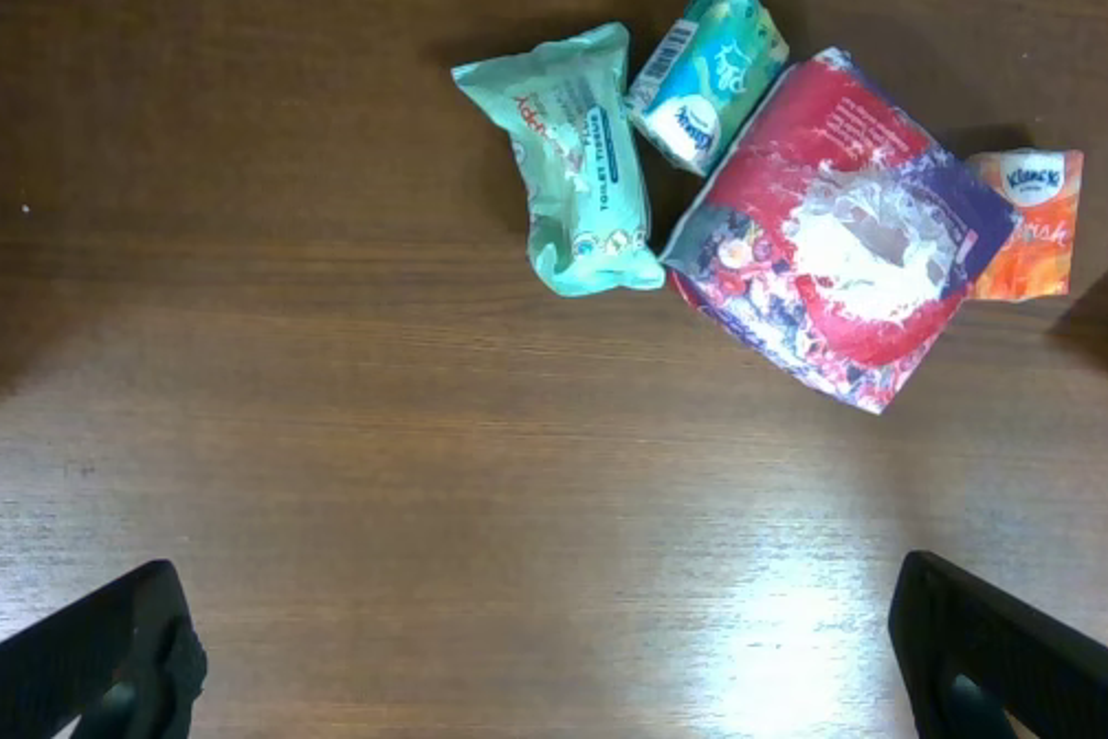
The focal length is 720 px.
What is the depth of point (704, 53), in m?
0.318
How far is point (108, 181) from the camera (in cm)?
33.1
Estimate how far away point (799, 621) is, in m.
0.424
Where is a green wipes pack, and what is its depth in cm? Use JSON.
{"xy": [546, 91], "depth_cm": 31.2}
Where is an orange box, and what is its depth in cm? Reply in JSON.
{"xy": [1034, 177], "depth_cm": 36.6}
